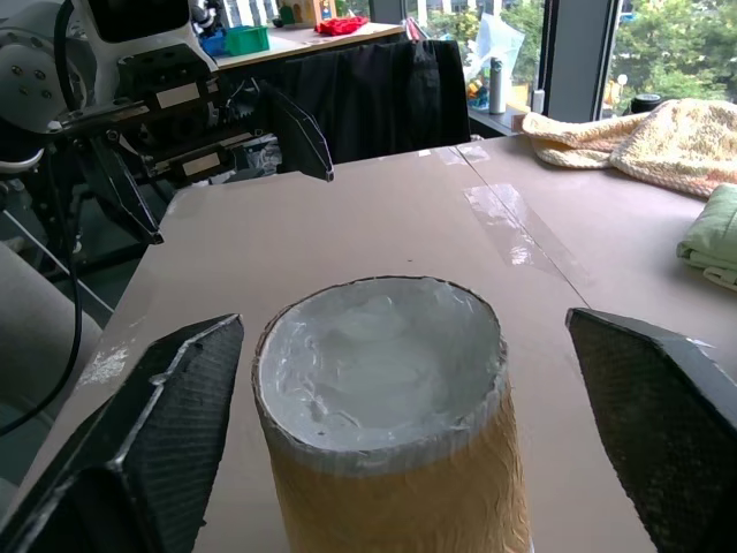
Find the distance between the point at 410,472 and the camera. Give it in centimetres.

8.1

i need the depth for the top cup near 387,392
Give it in centimetres.

9.0

Quick sanity check: the point at 636,137 more than 20 cm out from the camera?

yes

please estimate depth for the point at 377,332
Give it in centimetres.

10.1

